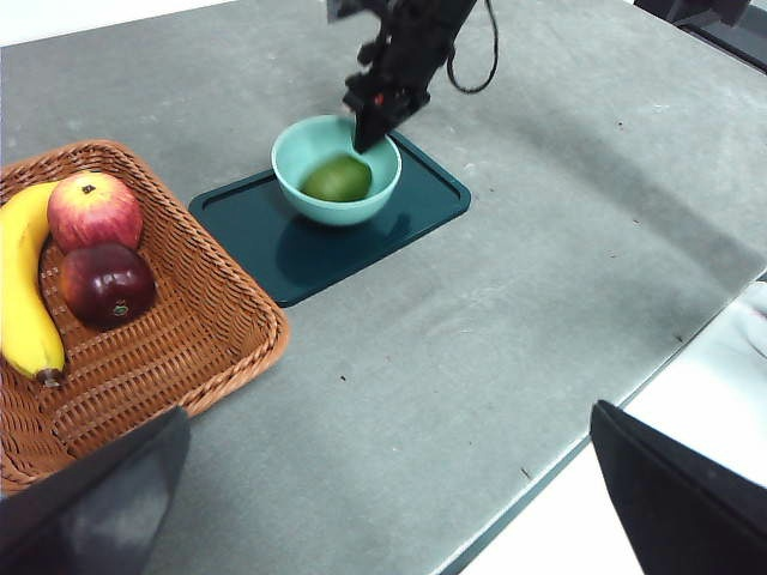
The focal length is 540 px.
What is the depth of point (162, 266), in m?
0.477
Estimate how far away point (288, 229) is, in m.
0.539
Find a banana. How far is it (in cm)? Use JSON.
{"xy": [24, 301], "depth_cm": 39.7}
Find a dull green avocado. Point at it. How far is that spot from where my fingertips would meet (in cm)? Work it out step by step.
Where the fingertips would meet: at (396, 418), depth ≈ 12.3 cm
Dull green avocado: at (337, 180), depth ≈ 52.6 cm
Ahead = object depth − fingertip depth = 52.6 − 12.3 = 40.3 cm
Right of the fingertips ≈ -5.4 cm
Down from the fingertips ≈ -13.4 cm
Straight-line distance = √(ahead² + right² + down²) = √(40.3² + (-5.4)² + (-13.4)²) = 42.8 cm
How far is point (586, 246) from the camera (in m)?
0.580
